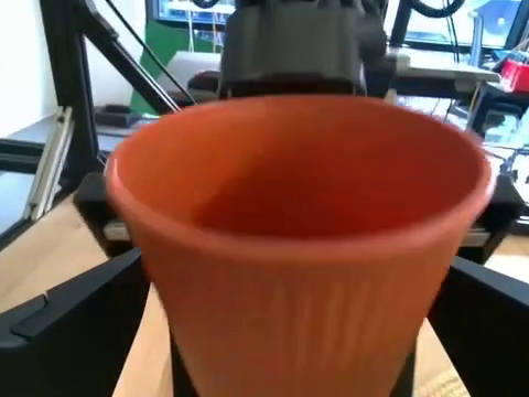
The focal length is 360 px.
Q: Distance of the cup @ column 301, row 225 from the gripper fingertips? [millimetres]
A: roughly 11 millimeters
